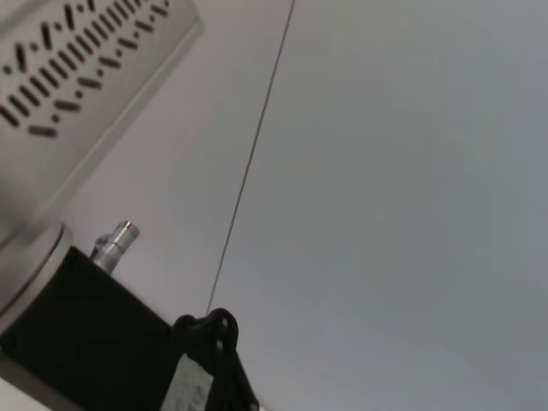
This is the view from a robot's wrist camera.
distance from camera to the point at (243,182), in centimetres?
46.1
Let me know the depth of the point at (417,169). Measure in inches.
15.4
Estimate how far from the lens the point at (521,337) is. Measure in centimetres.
34.4
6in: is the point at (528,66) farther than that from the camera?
Yes.
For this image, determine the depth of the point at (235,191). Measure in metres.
0.462
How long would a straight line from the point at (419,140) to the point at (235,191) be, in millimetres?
166
